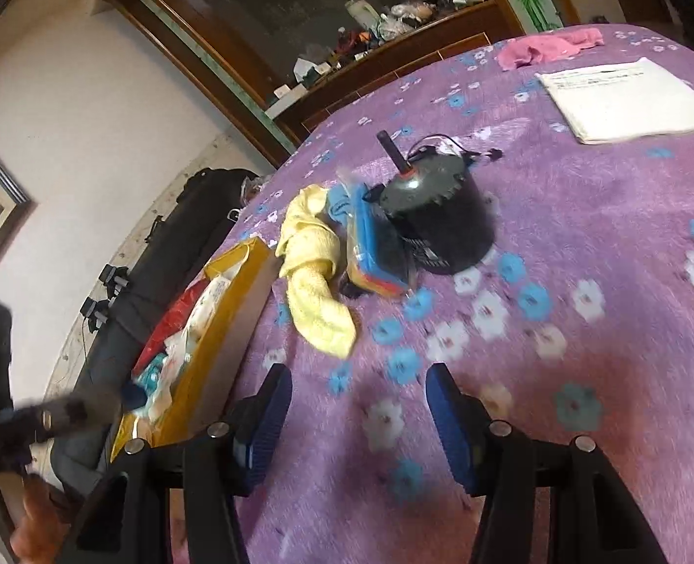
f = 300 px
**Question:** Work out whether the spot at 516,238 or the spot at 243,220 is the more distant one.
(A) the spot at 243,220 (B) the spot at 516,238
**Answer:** (A)

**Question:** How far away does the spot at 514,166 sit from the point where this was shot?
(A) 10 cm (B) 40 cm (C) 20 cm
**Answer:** (C)

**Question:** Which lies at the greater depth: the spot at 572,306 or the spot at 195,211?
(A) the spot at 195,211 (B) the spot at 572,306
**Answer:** (A)

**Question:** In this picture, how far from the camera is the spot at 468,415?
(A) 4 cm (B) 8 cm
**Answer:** (B)

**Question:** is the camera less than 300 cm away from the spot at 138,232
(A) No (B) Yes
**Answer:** (B)

